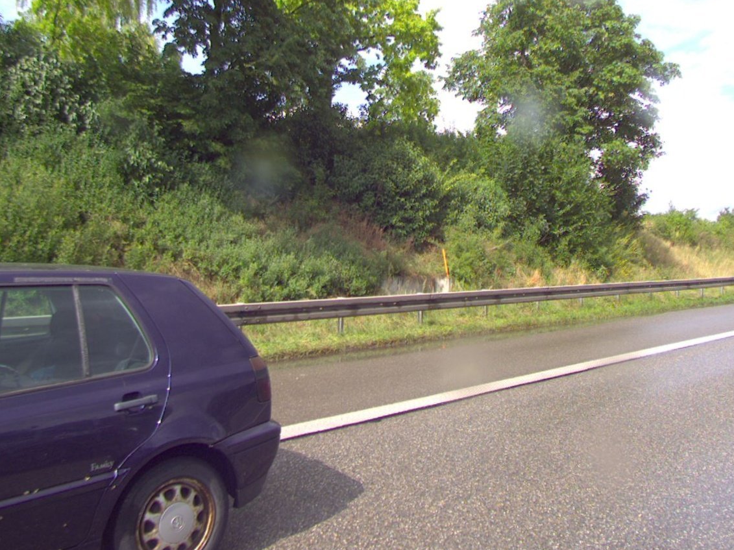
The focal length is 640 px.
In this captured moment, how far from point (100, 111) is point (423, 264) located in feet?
29.1

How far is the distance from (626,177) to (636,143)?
150 centimetres

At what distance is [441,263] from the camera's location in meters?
18.2

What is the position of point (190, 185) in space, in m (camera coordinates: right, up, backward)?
(-3.91, 1.90, -14.01)

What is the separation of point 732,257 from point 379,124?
116 feet

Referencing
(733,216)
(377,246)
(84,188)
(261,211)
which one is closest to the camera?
(84,188)

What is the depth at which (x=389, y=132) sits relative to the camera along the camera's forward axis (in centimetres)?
2116

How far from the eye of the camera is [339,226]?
15.9 m

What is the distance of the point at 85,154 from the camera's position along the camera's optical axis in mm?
12865

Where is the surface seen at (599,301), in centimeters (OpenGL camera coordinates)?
(594, -66, -1691)

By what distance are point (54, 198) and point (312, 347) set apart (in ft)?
17.0

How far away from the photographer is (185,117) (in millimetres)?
15737

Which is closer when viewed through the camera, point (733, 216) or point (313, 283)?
point (313, 283)

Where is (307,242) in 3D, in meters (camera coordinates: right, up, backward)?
(-1.35, 0.69, -14.43)

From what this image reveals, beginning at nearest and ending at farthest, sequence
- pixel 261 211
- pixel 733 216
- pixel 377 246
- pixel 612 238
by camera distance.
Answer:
1. pixel 261 211
2. pixel 377 246
3. pixel 612 238
4. pixel 733 216

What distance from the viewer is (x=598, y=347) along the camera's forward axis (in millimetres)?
10296

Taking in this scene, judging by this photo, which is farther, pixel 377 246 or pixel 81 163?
pixel 377 246

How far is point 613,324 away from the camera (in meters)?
13.5

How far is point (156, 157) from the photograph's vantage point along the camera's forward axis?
46.3ft

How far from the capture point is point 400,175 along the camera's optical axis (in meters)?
18.0

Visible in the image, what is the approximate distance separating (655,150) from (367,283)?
60.4 feet

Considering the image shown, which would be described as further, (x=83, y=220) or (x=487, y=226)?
(x=487, y=226)

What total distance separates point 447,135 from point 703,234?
26.1 meters
